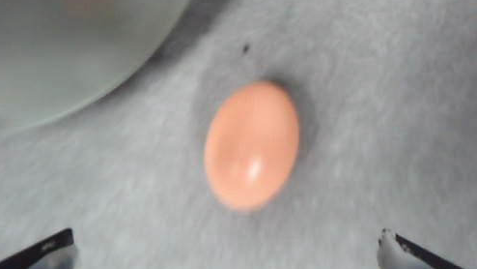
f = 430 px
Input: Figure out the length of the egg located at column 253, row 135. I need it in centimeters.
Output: 6.2 cm or so.
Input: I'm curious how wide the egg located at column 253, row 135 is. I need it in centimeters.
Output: Something like 4.3 cm.
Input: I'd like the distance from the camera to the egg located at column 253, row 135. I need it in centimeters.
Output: Roughly 19.6 cm.
